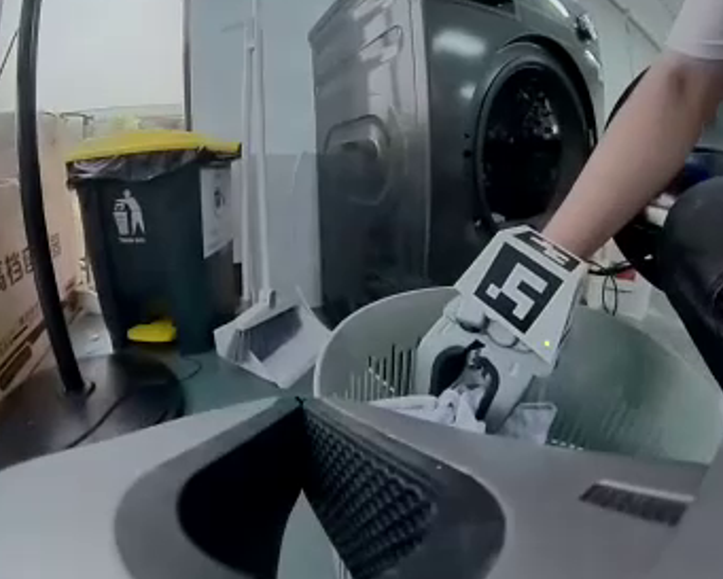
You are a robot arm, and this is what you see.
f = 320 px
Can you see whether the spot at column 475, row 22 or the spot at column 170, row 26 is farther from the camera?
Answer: The spot at column 170, row 26.
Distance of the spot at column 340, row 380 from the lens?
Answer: 30.8 centimeters.
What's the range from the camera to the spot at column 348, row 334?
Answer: 31.9 centimeters.
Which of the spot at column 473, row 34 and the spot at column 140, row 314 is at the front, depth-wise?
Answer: The spot at column 473, row 34.
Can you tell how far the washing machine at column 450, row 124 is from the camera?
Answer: 44.0 centimeters.
